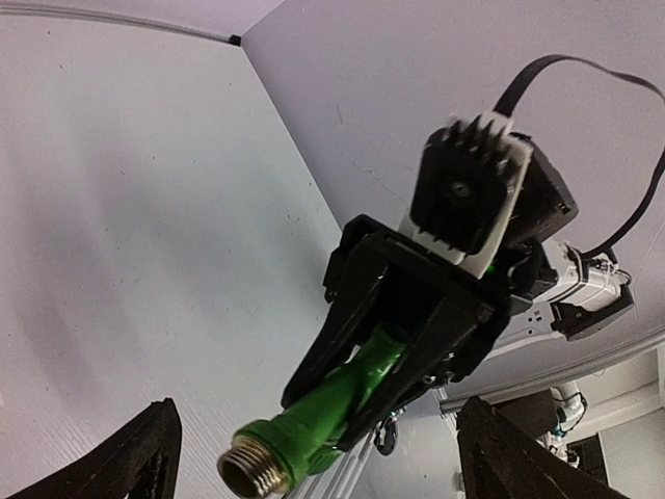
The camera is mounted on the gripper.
The camera is separated from the spot at pixel <315, 171> by 770 mm.
The spot at pixel <326, 129> has a depth from the camera of 733 mm.
As for the spot at pixel <120, 322> and the spot at pixel <474, 352>, the farther away is the spot at pixel <120, 322>.
The spot at pixel <388, 153> is at a depth of 699 mm.
distance from the spot at pixel <487, 178> to the spot at pixel <388, 153> is roughly 613 mm
Of the two, the spot at pixel <487, 178> and the spot at pixel <255, 269>, the farther is the spot at pixel <255, 269>.
